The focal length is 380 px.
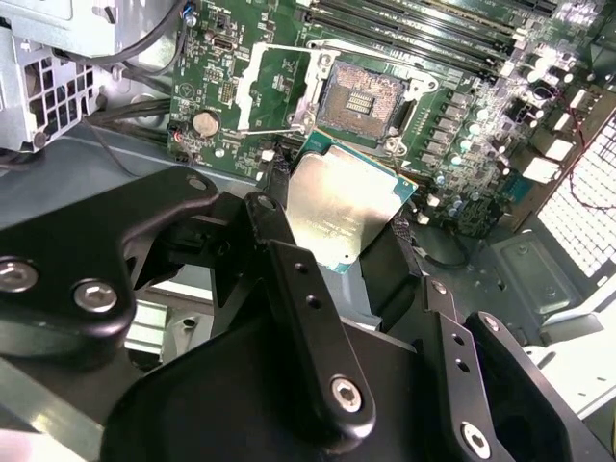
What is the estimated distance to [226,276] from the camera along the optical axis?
4.17 inches

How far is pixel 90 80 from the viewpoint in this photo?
294mm

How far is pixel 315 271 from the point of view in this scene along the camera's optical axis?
0.291 ft

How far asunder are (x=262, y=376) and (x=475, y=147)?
303 mm

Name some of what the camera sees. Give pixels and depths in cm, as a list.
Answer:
- cpu (347, 208): 14.7 cm

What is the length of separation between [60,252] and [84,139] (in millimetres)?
296

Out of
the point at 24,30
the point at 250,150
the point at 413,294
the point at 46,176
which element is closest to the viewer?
the point at 413,294

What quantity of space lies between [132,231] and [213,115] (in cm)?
24.4

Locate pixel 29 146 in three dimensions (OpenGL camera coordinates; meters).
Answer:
(-0.179, 0.053, -0.244)

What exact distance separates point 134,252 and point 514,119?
1.004ft

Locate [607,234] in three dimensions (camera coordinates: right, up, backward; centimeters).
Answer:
(19.6, -0.3, -24.6)

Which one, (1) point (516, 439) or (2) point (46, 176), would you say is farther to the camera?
(2) point (46, 176)

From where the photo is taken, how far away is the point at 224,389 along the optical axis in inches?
2.48

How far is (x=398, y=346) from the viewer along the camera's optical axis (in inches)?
3.56

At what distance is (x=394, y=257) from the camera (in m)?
0.136

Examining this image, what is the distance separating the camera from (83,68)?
27.9cm

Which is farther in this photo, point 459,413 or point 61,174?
point 61,174

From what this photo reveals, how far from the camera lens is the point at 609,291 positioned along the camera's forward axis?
23.4 centimetres
